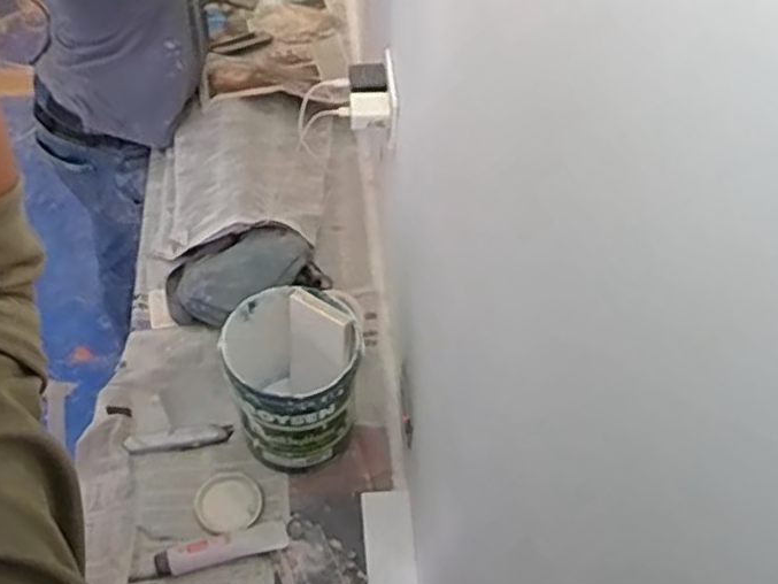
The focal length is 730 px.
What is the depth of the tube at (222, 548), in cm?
99.8
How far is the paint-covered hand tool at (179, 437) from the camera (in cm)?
109.8
